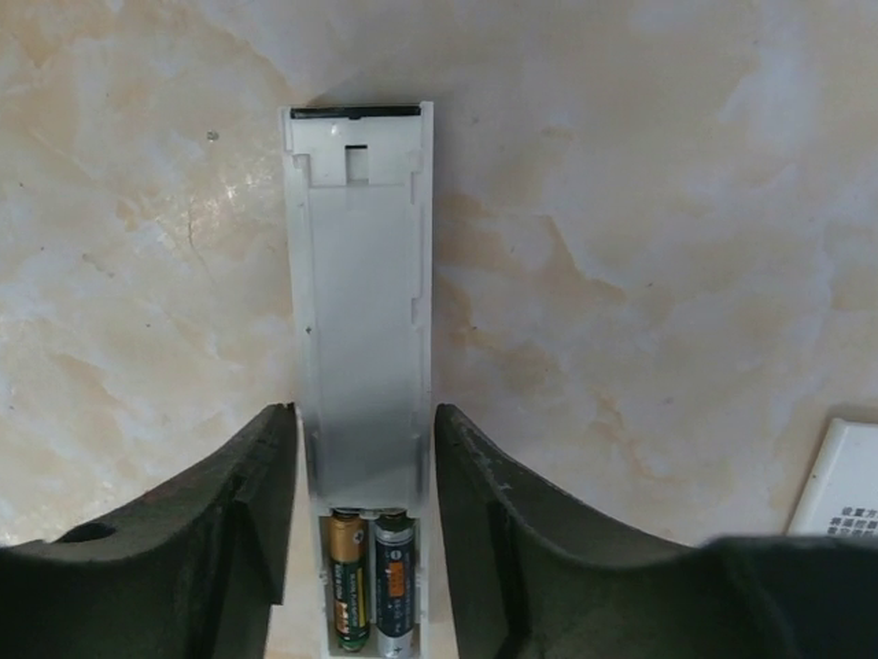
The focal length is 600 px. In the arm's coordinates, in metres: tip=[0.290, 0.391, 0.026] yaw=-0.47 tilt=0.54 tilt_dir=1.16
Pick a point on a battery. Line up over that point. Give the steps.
Battery: at (395, 525)
Where the gripper would land: (361, 415)
Gap right in the image ≈ 0.008 m
Gap up in the image ≈ -0.023 m
Image right, in the arm's axes = (cos(yaw), sin(yaw)) = (cos(-0.47), sin(-0.47)) = (0.892, -0.453)
Image up, in the arm's axes = (-sin(yaw), cos(yaw)) = (0.453, 0.892)
Move = gap right × image right + gap up × image up = 0.008 × (0.892, -0.453) + (-0.023) × (0.453, 0.892) = (-0.003, -0.024) m
Goal = tip + move = (0.290, 0.391) + (-0.003, -0.024) = (0.287, 0.367) m
Distance to move = √((-0.003)² + (-0.024)²) = 0.024 m
Already lined up (within 0.02 m)? 0.024 ≥ 0.02, so no
